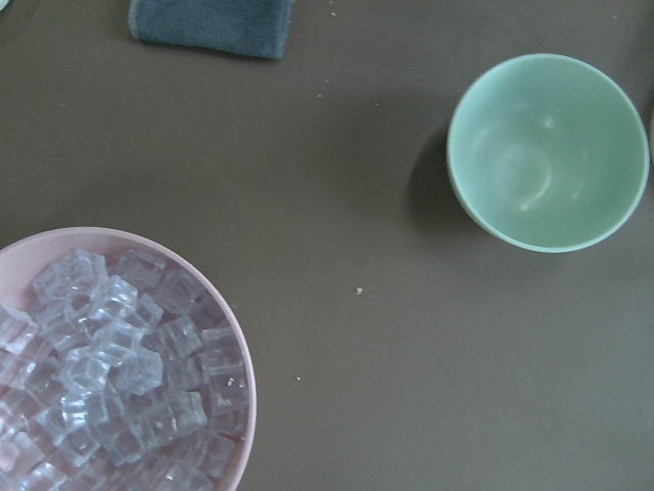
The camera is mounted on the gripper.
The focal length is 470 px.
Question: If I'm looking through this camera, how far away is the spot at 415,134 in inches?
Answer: 14.8 inches.

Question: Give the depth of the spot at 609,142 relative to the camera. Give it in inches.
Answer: It's about 13.2 inches away.

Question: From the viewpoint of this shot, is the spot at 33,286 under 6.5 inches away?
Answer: No.

